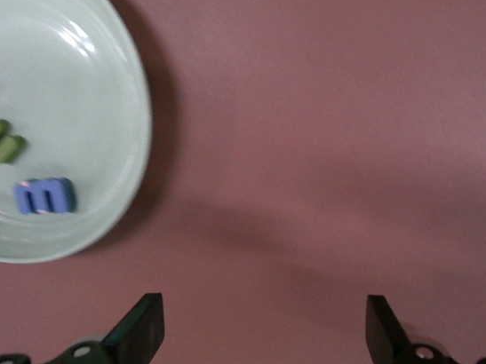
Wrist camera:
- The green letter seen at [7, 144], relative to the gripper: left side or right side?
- Compared with the jaws, the green letter seen at [7, 144] is off to the left.
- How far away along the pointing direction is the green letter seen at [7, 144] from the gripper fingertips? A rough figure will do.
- Depth-wise, along the approach, the green letter seen at [7, 144] lies in front of the fingers by 7 cm.
